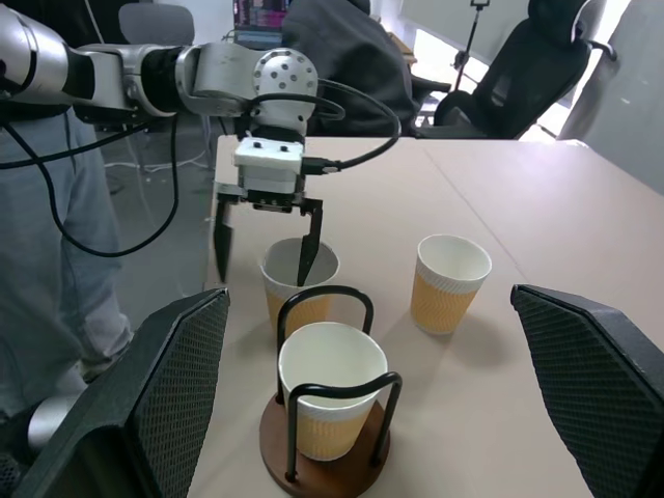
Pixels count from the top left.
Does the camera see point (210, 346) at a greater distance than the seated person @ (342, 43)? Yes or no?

no

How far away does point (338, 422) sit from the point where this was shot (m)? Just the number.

0.261

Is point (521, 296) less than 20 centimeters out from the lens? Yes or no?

yes

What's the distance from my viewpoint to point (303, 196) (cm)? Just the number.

35.6

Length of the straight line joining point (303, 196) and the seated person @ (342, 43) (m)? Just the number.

0.978

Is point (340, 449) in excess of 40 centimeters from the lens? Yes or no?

no

